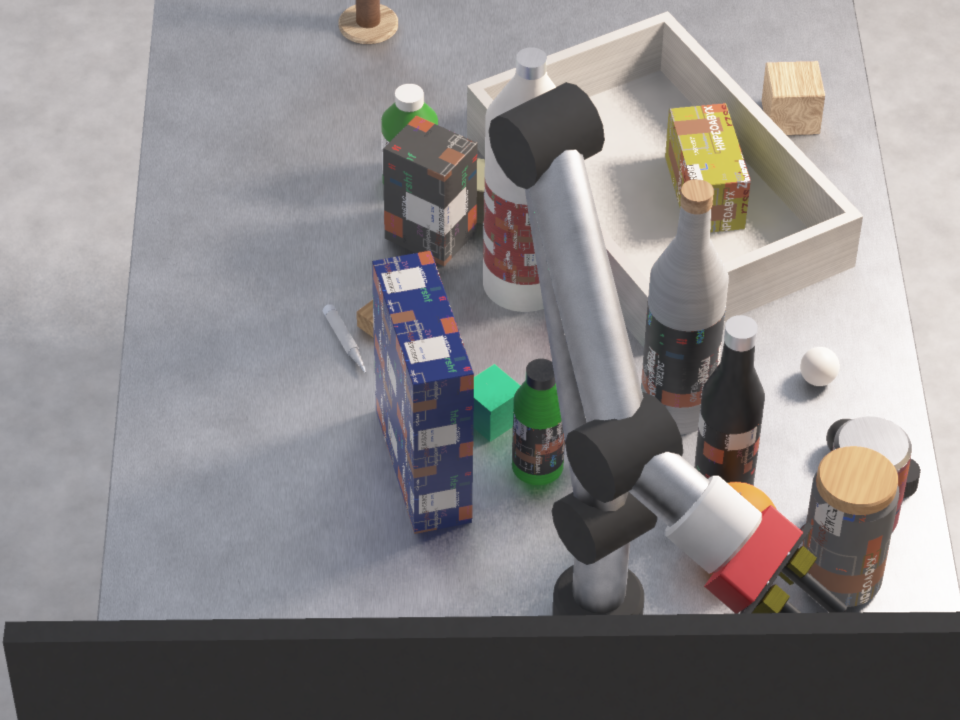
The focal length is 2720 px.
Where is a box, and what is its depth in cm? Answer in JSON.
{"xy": [430, 189], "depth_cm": 282.1}
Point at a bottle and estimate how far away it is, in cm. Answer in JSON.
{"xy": [732, 409], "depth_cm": 255.9}
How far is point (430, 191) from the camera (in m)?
2.823
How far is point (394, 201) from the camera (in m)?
2.868
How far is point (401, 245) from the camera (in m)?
2.909
